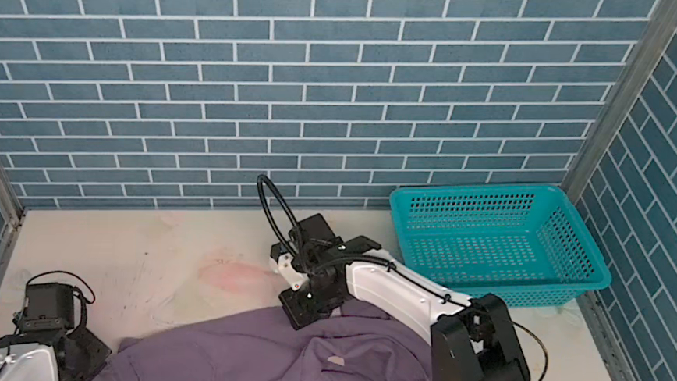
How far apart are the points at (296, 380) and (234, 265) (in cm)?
30.5
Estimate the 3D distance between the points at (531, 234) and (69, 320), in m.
0.925
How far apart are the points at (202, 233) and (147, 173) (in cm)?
17.0
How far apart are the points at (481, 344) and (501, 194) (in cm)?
56.0
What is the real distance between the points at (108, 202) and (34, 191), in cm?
15.6
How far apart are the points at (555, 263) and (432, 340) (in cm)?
64.0
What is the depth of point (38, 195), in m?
1.240
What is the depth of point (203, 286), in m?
1.112
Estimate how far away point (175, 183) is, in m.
1.230
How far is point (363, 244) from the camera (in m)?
0.807
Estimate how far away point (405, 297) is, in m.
0.692
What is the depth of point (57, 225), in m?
1.237
